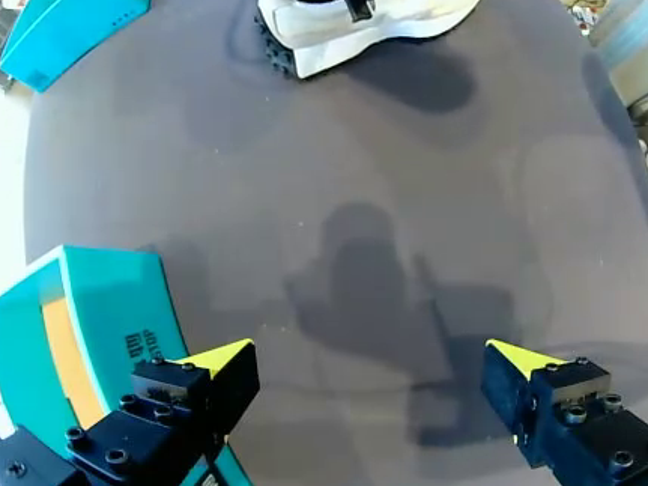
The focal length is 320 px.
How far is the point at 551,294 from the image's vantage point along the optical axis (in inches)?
10.78

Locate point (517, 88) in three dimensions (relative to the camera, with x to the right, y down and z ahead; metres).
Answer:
(0.222, -0.182, 0.289)

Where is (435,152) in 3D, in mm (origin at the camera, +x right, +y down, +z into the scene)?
(111, -91, 298)

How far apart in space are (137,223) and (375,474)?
1.294ft

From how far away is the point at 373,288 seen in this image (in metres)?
0.298

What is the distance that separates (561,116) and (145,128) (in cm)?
51.9

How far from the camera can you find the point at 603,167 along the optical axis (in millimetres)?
269

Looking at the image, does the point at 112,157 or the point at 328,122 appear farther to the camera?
the point at 112,157

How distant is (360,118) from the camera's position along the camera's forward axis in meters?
0.310

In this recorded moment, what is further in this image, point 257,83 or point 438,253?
point 257,83

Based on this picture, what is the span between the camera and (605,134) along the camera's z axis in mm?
270

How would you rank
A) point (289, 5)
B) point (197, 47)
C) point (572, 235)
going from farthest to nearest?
point (197, 47) → point (572, 235) → point (289, 5)

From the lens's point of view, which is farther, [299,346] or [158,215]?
[158,215]

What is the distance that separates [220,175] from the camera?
12.76 inches

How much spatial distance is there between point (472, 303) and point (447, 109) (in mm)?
205

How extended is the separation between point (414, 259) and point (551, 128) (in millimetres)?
228

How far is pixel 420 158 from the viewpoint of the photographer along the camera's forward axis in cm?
30.0

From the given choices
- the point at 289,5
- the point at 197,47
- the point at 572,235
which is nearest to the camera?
the point at 289,5

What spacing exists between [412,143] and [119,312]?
12.77 inches

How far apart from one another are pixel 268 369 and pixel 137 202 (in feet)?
0.800

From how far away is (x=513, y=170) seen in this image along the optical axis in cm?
28.6

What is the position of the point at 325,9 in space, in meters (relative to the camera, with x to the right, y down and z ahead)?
(-0.007, -0.215, 0.239)

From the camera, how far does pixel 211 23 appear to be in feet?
1.129
